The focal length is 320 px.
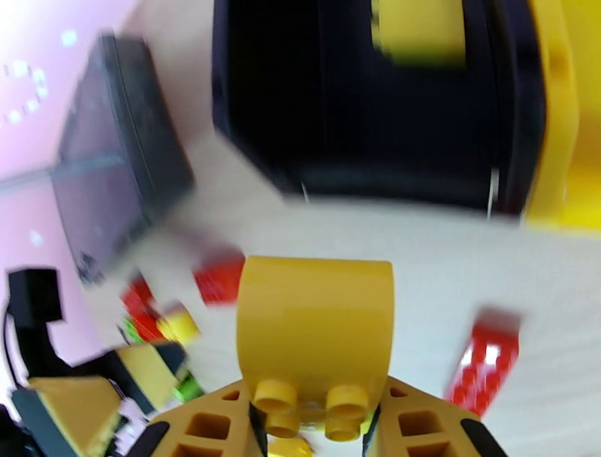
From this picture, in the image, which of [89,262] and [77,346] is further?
[77,346]

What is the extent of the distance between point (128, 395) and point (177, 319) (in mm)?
120

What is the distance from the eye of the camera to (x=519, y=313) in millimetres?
145

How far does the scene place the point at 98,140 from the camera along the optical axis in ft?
0.740

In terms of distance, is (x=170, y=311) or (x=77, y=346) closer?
(x=170, y=311)

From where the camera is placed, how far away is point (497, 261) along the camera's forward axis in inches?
5.79

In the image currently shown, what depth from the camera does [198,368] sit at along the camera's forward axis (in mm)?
345

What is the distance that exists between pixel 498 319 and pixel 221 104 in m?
0.180

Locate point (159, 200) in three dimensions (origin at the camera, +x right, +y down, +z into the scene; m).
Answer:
(-0.112, -0.027, 0.216)

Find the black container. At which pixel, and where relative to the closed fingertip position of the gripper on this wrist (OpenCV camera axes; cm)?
(360, 98), offset (2.6, -12.5, 7.0)

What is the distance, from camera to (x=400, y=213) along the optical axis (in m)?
0.171

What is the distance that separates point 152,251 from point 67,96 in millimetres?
348

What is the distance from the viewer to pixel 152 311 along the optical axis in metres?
0.367

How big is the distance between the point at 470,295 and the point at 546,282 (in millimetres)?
48

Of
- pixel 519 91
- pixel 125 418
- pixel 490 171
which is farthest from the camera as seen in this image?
pixel 125 418

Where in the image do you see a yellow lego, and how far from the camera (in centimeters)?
(315, 323), 6.0 centimeters

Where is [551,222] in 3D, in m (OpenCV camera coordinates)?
(0.100, -0.006, 0.100)

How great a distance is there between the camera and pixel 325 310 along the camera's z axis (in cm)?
6.0

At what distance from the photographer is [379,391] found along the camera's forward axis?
0.063m
